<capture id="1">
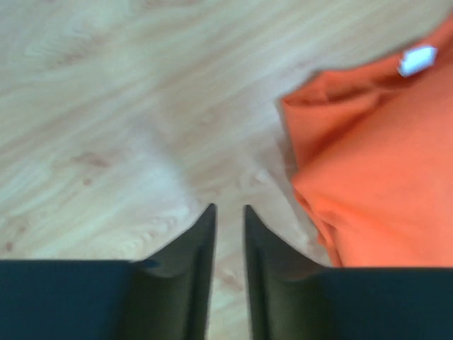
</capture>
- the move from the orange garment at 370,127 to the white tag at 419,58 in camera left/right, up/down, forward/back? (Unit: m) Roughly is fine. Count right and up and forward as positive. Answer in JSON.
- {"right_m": 0.05, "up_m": 0.06, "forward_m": 0.01}
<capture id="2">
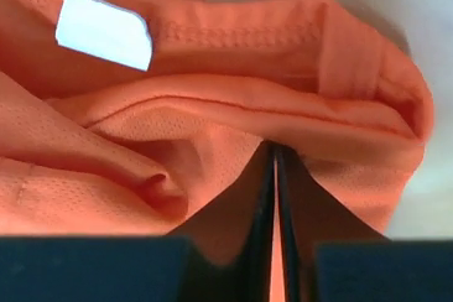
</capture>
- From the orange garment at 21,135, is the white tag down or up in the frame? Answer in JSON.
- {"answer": "up"}
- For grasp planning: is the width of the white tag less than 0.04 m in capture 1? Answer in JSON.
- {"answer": true}
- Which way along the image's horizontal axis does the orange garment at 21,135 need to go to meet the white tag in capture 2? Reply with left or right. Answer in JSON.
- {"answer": "right"}
